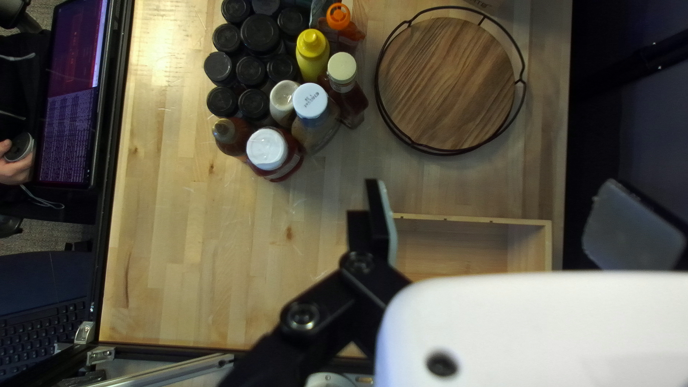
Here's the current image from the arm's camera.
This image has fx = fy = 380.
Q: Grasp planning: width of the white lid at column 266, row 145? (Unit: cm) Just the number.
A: 5.5
